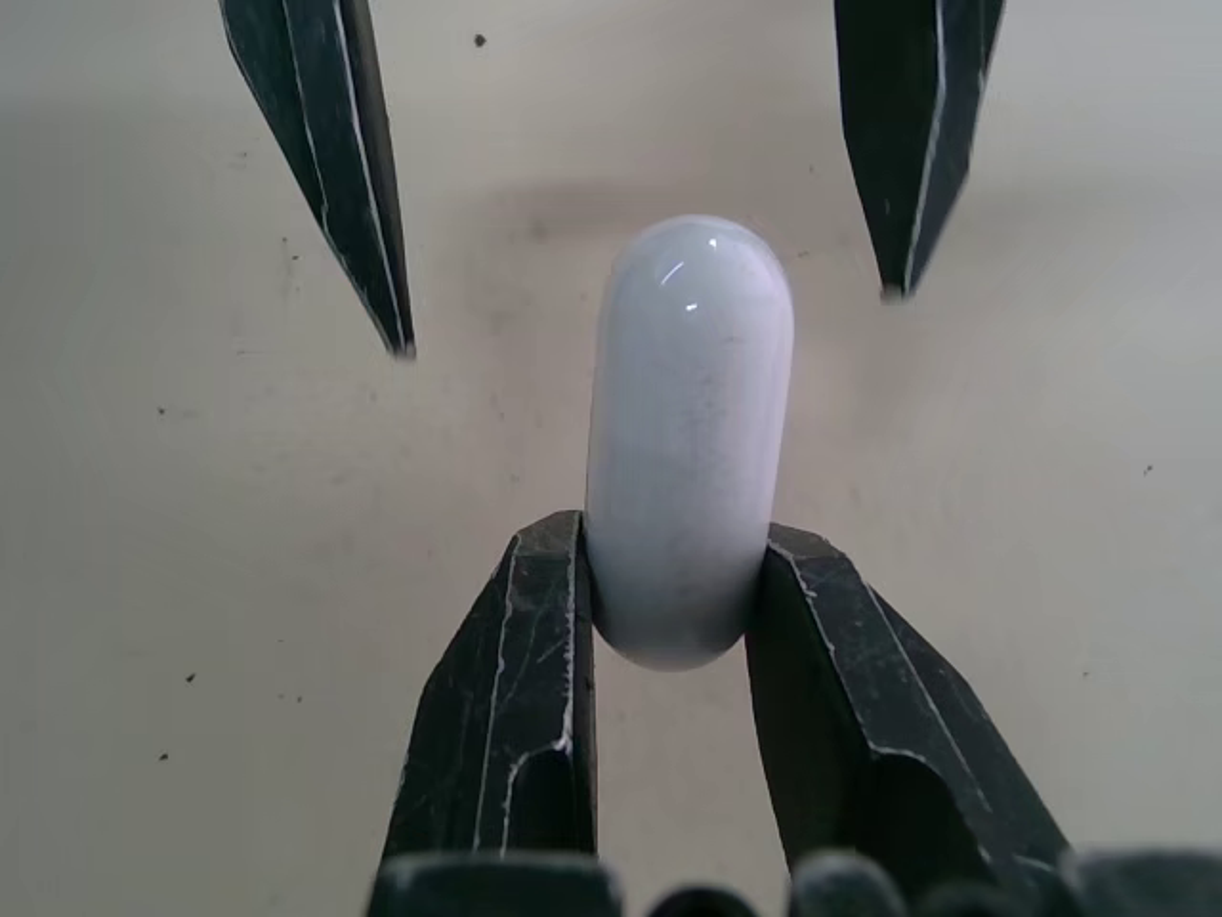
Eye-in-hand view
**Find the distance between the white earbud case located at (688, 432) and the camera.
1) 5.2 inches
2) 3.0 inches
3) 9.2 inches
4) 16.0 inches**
2)

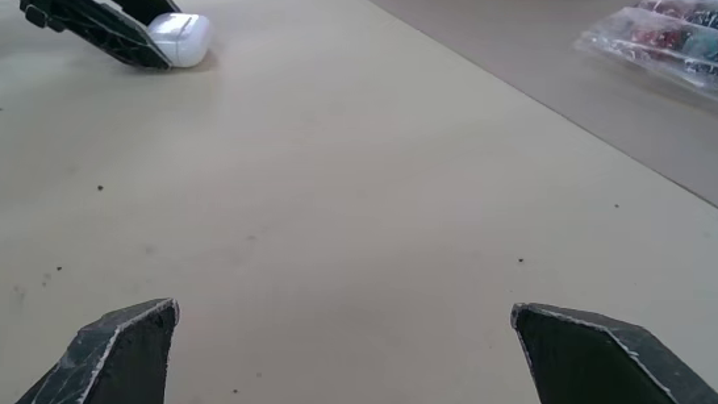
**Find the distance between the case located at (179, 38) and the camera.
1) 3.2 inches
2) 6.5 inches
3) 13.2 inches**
3)

